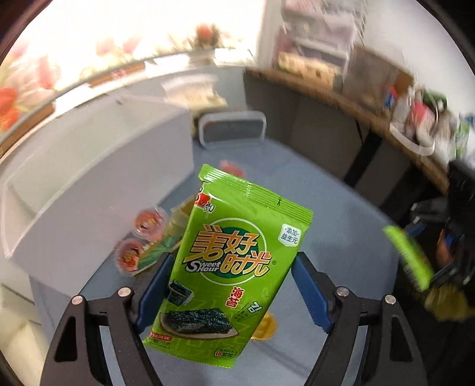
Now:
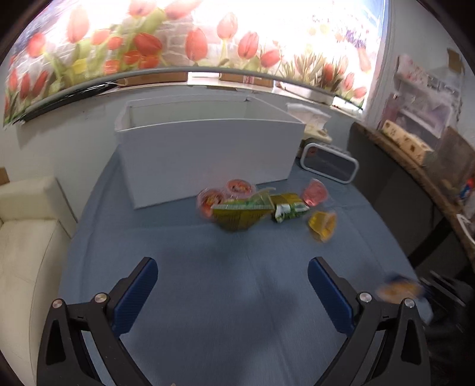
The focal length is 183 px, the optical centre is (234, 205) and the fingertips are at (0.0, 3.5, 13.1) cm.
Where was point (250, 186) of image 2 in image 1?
[157, 213]
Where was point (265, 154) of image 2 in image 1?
[160, 161]
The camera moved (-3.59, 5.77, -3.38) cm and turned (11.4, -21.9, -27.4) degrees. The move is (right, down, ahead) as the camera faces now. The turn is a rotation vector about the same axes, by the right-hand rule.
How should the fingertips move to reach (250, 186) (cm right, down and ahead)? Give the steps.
In image 1: (157, 213)
Lens distortion: small
With the camera's turn undone = (157, 213) rotated by (-11.4, 21.9, 27.4) degrees = (225, 229)
Shift in y = 229 - 186 = 43 px
Pixels from centre = 229 - 205 = 24 px
Depth = (focal length * move down - pixels from centre * move ahead) / shift = (183 * 5.77 - 24 * (-3.38)) / 43 = (1055.91 - (-81.12)) / 43 = 1137.03 / 43 = 26.4 cm
Right of the camera = (x - centre x) * depth / focal length = (250 - 234) * 26.4 / 183 = 2.3 cm
Down from the camera = (y - centre y) * depth / focal length = (186 - 205) * 26.4 / 183 = -2.7 cm
From the fingertips = (right, down, depth) - fingertips = (2.3, -2.7, 26.4) - (0.0, 3.5, 13.1) = (2.3, -6.2, 13.3) cm
Between the fingers? no
